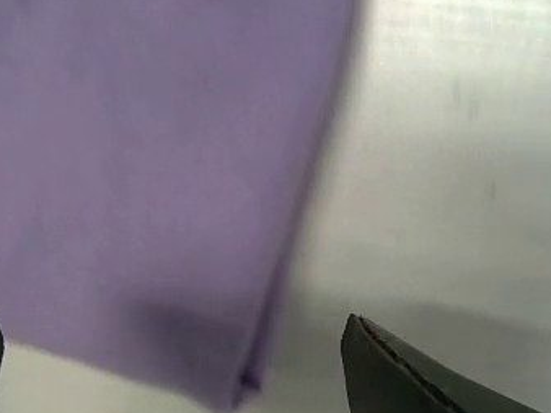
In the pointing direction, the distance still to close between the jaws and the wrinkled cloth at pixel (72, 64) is 0.109 m.
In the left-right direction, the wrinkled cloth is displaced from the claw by 0.038 m to the left.
